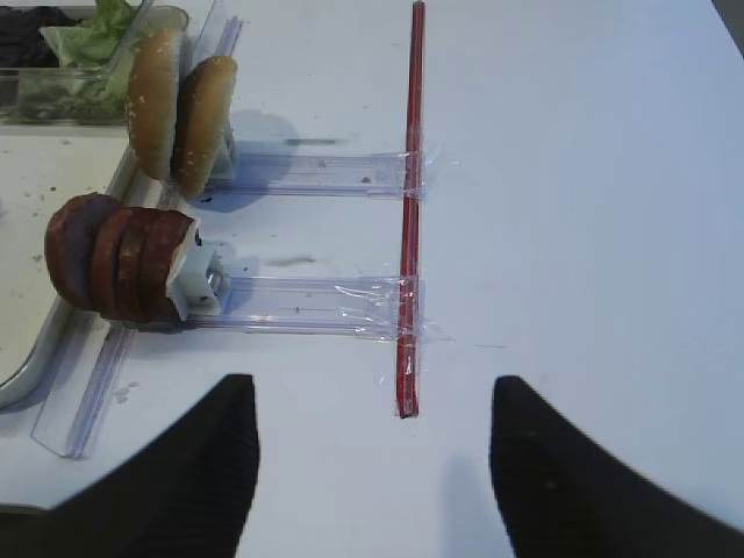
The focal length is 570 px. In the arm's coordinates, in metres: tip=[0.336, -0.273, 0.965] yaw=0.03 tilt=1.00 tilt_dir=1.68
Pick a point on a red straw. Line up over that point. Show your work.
Red straw: pixel (409, 198)
Going straight down, the gripper lands at: (414, 548)
Gap right in the picture ≈ 0.005 m
Gap up in the picture ≈ 0.203 m
Picture right, in the arm's axes = (cos(yaw), sin(yaw)) = (cos(0.03), sin(0.03)) = (1.000, 0.030)
Picture up, in the arm's axes = (-sin(yaw), cos(yaw)) = (-0.030, 1.000)
Move = gap right * picture right + gap up * picture up = 0.005 * (1.000, 0.030) + 0.203 * (-0.030, 1.000) = (-0.001, 0.203) m
New position = tip + move = (0.336, -0.273) + (-0.001, 0.203) = (0.335, -0.070) m
Length of the move = sqrt((-0.001)^2 + 0.203^2) = 0.203 m
Lined up already (within 0.02 m)? 0.203 >= 0.02, so no
